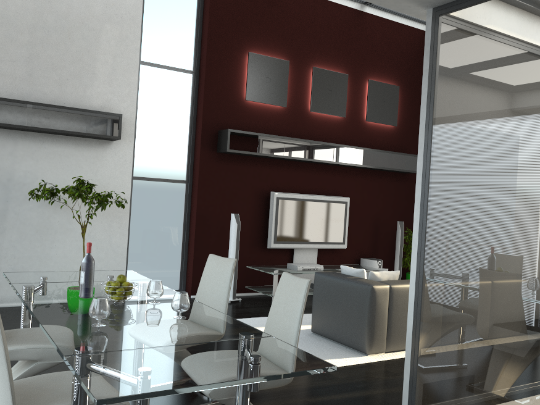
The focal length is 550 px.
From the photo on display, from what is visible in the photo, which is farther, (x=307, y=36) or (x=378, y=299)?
(x=307, y=36)

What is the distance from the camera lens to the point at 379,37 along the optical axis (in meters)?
8.93

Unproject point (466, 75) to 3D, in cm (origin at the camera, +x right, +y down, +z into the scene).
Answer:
(119, -77, 328)

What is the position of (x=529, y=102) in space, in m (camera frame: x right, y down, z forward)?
(1.40, -0.54, 2.91)

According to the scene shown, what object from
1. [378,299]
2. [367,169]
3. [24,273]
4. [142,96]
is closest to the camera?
[24,273]

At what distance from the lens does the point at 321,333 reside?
5577 mm

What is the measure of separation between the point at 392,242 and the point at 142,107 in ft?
15.4

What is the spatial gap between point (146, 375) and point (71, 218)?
5017 mm

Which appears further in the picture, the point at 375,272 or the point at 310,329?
the point at 310,329

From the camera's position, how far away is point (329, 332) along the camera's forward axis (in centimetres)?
545

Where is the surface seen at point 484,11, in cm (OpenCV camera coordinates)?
(127, -113, 319)

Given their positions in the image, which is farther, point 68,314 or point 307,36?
point 307,36

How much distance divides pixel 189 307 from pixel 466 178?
71.1 inches

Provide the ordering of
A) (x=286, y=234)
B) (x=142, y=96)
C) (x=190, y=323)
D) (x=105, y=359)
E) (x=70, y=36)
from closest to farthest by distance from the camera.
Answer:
(x=105, y=359)
(x=190, y=323)
(x=70, y=36)
(x=142, y=96)
(x=286, y=234)

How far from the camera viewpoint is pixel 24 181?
630 cm

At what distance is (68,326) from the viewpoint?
257 cm

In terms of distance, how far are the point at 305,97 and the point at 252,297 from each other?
10.1ft

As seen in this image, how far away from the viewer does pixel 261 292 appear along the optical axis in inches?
289

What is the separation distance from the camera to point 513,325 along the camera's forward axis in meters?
2.93

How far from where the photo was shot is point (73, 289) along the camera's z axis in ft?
11.5

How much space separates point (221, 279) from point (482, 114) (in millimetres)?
1999

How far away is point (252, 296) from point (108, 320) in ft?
16.9

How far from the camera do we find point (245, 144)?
773 cm
